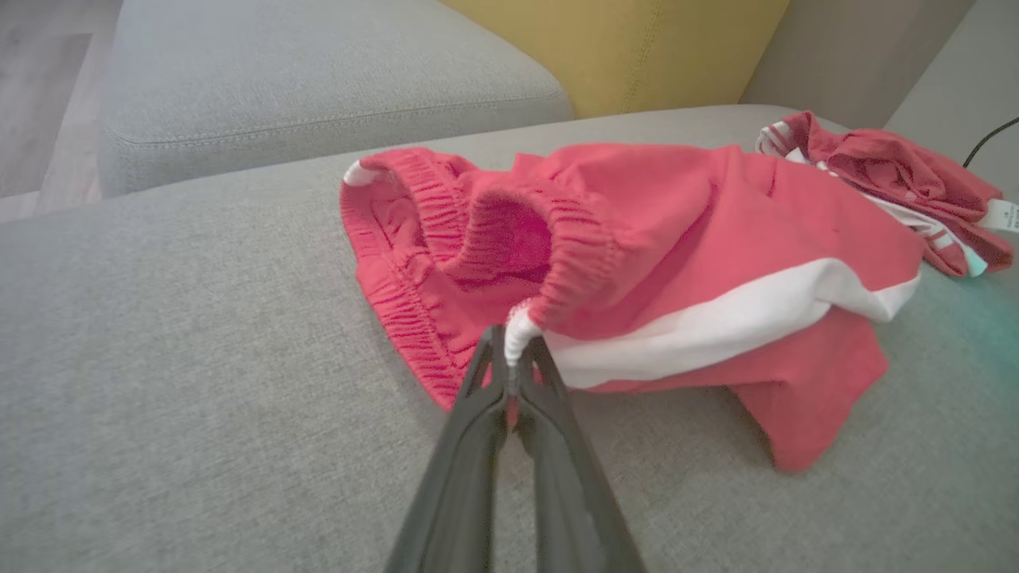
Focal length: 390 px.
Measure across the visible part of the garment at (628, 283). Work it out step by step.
True span ≈ 22.3 cm
Opposite edges: (347, 233), (873, 328)
Span in pixels = sqrt((873 - 347)^2 + (328 - 233)^2) = 535 px
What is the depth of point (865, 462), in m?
0.15
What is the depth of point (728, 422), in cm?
15.1
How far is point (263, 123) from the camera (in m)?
0.36
